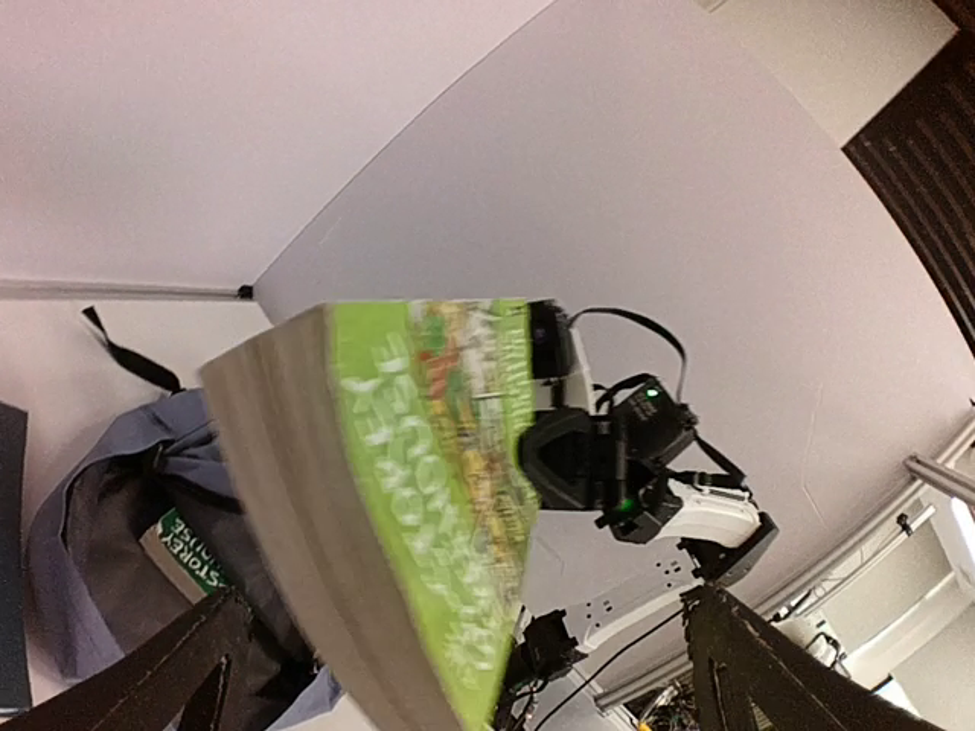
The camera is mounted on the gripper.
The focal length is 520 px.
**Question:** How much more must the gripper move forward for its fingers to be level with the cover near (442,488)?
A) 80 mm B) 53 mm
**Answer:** B)

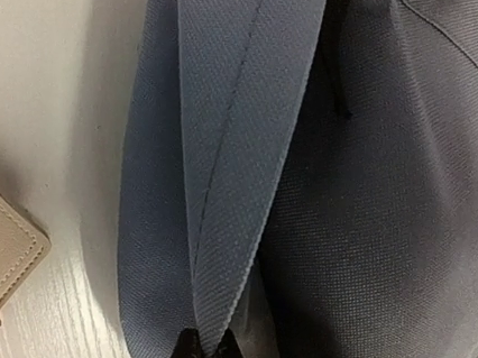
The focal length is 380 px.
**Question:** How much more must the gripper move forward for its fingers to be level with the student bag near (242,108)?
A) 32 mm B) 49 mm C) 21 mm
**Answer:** C)

